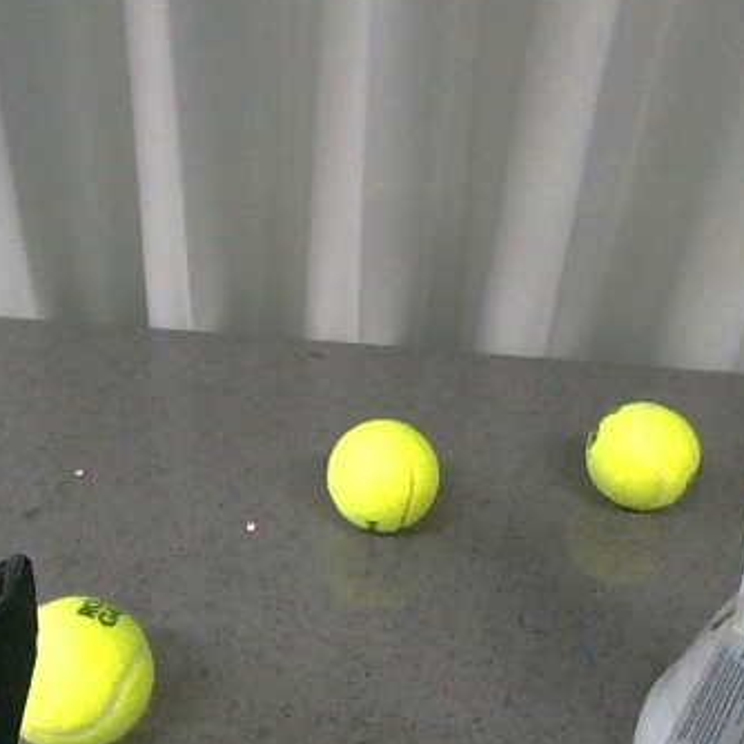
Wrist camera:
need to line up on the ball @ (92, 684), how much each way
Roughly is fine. left: 4 inches, down: 8 inches
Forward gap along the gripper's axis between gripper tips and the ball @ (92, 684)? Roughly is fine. 7 inches
